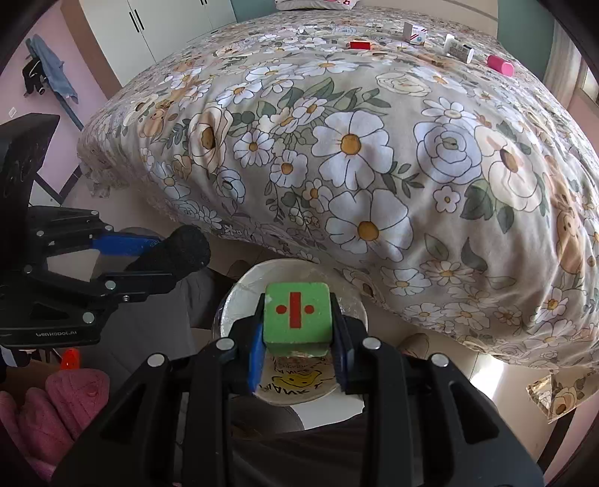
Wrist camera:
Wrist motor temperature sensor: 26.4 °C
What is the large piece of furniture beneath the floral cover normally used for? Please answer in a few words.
Sleeping and resting

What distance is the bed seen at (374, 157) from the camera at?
17 cm

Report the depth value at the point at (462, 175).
14 cm

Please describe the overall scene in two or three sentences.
The photograph shows a bedroom in which a large bed is covered with a floral-patterned spread, with a few small objects resting on top. In the foreground, a black gripper holds a green block bearing a red symbol above a round container. A white wardrobe and garments hanging near a pink wall are visible in the background.

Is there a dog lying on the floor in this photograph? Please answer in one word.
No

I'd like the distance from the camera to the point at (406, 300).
26 cm

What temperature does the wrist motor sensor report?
The wrist motor sensor reports a temperature of 26.4 °C.

